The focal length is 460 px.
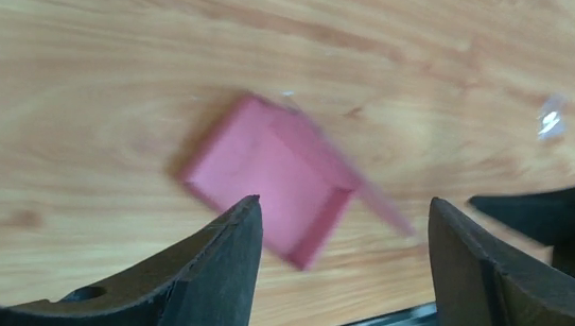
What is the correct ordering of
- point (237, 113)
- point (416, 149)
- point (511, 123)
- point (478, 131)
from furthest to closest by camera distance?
point (511, 123) > point (478, 131) > point (416, 149) > point (237, 113)

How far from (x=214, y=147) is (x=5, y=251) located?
140mm

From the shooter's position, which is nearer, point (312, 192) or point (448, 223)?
point (448, 223)

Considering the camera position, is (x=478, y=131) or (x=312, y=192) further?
(x=478, y=131)

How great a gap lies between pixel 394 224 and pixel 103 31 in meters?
0.313

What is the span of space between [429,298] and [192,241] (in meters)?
0.462

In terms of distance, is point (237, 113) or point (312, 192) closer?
point (237, 113)

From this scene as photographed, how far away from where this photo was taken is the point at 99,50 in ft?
0.989

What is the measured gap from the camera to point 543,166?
616 mm

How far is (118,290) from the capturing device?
0.079 metres

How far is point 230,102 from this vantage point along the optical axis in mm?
353

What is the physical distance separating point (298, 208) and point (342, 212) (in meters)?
0.040

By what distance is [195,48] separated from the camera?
13.13 inches

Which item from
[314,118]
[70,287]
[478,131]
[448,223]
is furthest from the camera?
[478,131]

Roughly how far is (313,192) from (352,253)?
0.080 m

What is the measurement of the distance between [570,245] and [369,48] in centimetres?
23.8

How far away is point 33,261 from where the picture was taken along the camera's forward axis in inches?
11.77

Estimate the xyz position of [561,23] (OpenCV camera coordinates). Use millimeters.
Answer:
(389, -198, 599)

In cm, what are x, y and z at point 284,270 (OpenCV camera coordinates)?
(-0.1, 9.1, 39.8)

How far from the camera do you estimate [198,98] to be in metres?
0.339

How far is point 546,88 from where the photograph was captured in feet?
1.958

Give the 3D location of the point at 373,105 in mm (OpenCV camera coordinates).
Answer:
(83, -55, 429)

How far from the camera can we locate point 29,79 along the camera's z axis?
0.935ft
